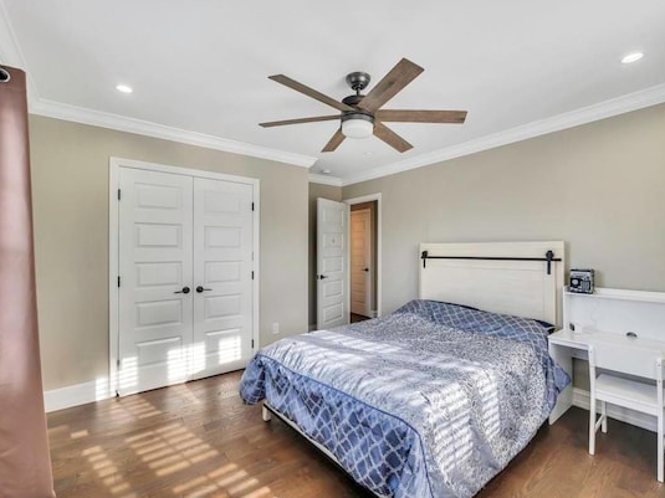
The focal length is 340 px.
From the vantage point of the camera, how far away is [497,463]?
1.89m

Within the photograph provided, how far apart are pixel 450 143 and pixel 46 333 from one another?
13.6 ft

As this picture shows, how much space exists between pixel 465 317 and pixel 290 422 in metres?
1.83

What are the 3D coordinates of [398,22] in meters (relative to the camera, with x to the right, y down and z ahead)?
(0.35, -1.19, 1.78)

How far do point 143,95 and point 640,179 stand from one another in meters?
3.86

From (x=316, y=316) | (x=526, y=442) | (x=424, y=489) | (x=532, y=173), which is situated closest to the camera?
(x=424, y=489)

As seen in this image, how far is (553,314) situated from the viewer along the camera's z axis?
2952 mm

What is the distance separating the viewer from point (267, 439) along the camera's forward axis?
247 cm

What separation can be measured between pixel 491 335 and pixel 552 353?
44 centimetres

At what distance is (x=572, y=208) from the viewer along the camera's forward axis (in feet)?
9.53

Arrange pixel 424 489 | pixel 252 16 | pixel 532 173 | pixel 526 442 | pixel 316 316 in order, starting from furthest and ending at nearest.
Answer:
pixel 316 316, pixel 532 173, pixel 526 442, pixel 252 16, pixel 424 489

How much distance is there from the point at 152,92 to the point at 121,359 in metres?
2.35

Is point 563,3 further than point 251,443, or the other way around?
point 251,443

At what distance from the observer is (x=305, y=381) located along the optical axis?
219 centimetres

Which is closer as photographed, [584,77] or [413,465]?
[413,465]

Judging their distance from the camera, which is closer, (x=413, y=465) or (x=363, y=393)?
(x=413, y=465)

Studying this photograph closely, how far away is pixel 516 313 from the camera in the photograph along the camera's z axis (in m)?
3.21

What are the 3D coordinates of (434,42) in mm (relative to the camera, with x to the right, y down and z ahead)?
(589, -1185, 1938)

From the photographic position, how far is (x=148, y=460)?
2.26m

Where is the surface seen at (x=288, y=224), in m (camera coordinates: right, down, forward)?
(-0.53, -0.31, 4.28)

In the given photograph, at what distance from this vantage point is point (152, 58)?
7.13ft

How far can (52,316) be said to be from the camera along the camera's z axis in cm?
292

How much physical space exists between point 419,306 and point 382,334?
88cm
